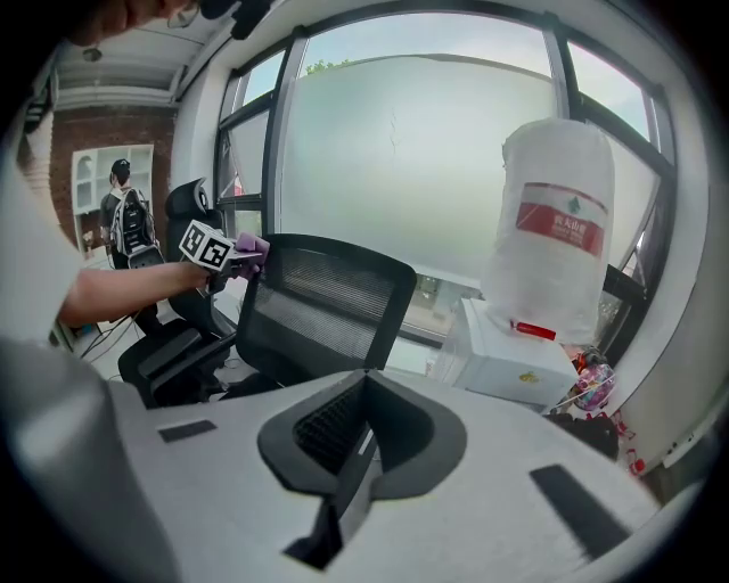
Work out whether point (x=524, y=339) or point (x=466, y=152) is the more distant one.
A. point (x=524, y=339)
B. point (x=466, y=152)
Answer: B. point (x=466, y=152)
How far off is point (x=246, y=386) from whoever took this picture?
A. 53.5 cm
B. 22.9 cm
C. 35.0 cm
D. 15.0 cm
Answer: A. 53.5 cm
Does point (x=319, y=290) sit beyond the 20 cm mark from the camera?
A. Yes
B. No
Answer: A. Yes
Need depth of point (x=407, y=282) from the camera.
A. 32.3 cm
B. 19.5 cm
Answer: A. 32.3 cm
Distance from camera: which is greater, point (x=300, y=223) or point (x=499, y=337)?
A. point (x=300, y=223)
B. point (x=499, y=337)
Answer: A. point (x=300, y=223)
